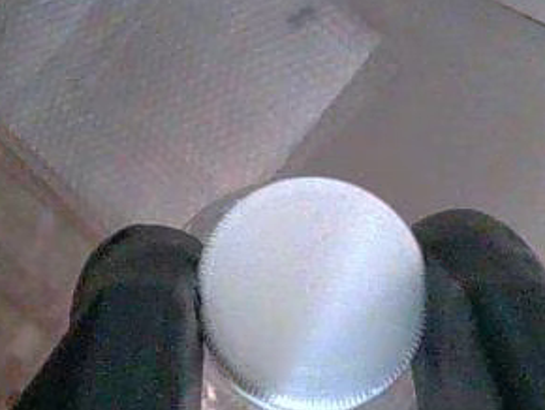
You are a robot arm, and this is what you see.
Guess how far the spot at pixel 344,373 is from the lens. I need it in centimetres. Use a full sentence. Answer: Measured from the camera, the spot at pixel 344,373 is 8.6 cm away.
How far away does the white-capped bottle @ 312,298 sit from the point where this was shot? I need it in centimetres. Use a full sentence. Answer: The estimated depth of the white-capped bottle @ 312,298 from the camera is 8.6 cm.
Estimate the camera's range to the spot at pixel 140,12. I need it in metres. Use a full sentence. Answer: The camera is separated from the spot at pixel 140,12 by 0.682 m.
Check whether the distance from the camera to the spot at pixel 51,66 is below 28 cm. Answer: no
